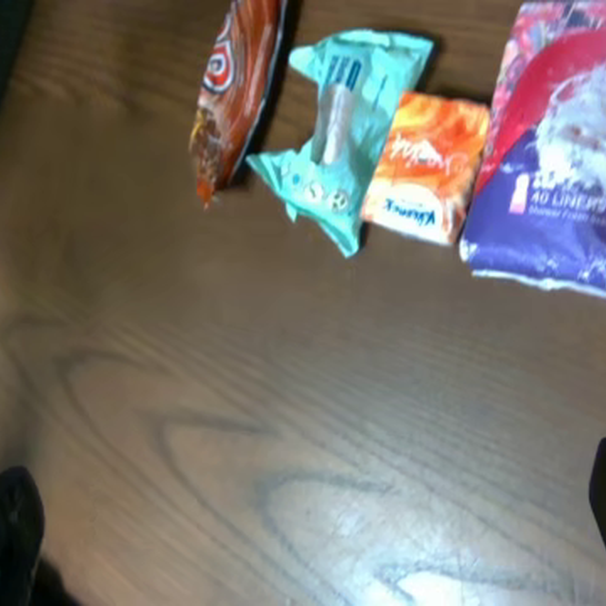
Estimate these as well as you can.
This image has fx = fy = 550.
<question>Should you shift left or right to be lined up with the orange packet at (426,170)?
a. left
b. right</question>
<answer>b. right</answer>
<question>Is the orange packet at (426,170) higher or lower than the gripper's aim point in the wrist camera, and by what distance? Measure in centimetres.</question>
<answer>1.6 cm up</answer>
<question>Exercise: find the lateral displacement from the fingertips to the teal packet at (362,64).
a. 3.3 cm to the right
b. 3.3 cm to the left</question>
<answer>a. 3.3 cm to the right</answer>
